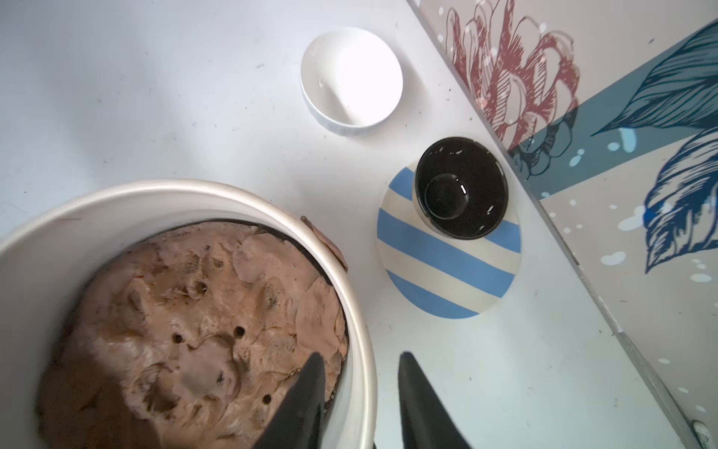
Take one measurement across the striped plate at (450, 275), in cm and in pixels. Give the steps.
Real size ≈ 19.8 cm
Opposite edges: (378, 216), (513, 278)
Apparent size = √((513 - 378)² + (278 - 216)²) = 149 px
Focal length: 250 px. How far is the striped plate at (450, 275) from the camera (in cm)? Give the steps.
Distance = focal length · real size / apparent size = 250 · 19.8 / 149 = 33.2 cm
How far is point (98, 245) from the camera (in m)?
0.152
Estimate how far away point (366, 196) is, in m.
0.329
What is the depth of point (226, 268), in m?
0.185
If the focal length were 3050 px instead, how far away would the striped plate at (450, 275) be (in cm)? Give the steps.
Distance = focal length · real size / apparent size = 3050 · 19.8 / 149 = 405.3 cm
